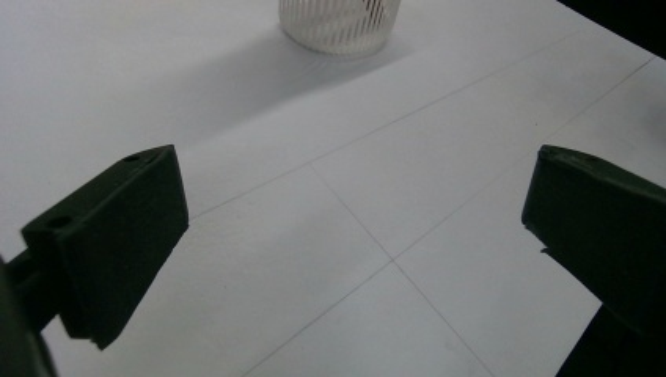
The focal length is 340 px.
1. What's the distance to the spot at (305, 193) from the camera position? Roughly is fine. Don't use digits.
Nine inches.
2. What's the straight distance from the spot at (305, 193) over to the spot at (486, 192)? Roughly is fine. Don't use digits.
Six inches.
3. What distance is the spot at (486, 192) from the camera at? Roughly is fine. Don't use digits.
Eleven inches.
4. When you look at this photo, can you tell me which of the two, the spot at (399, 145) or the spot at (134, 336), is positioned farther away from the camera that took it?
The spot at (399, 145).
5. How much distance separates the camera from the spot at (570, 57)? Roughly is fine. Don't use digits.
Seventeen inches.
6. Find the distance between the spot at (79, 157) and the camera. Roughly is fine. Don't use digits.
Nine inches.
